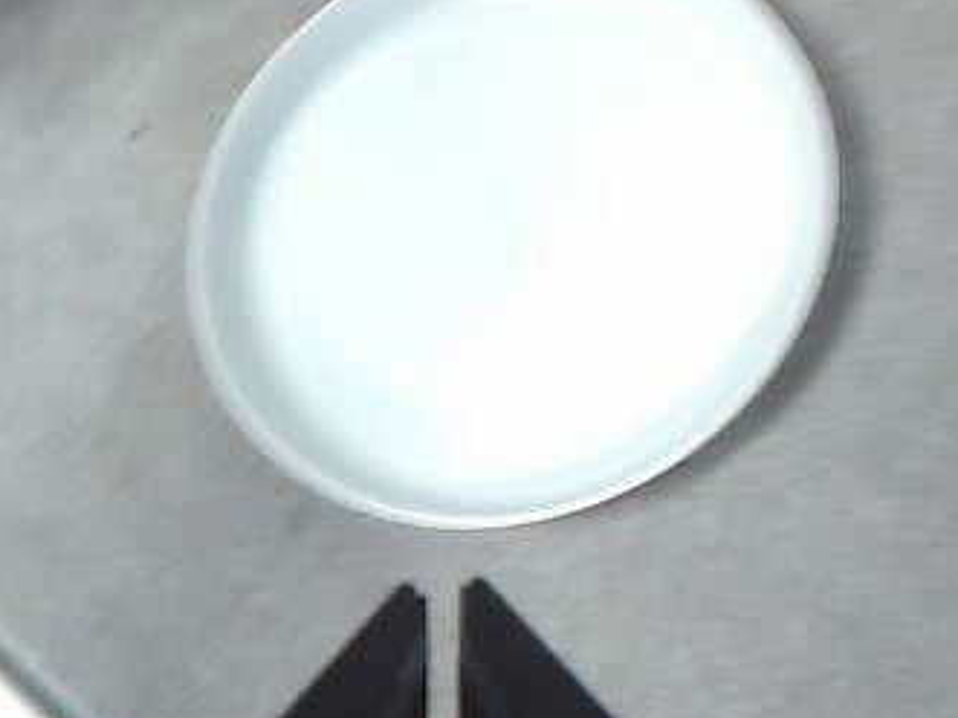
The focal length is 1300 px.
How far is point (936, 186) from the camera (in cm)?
34.7
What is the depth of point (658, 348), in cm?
35.2
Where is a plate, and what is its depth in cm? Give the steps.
Location: (519, 201)
Edges: (192, 225), (832, 225)
Size in the image = 832 - 192 = 640 px
Real size ≈ 18.6 cm
Distance = focal length * real size / size in the image = 1300 * 18.6 / 640 = 37.8 cm
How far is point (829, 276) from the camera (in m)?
0.35
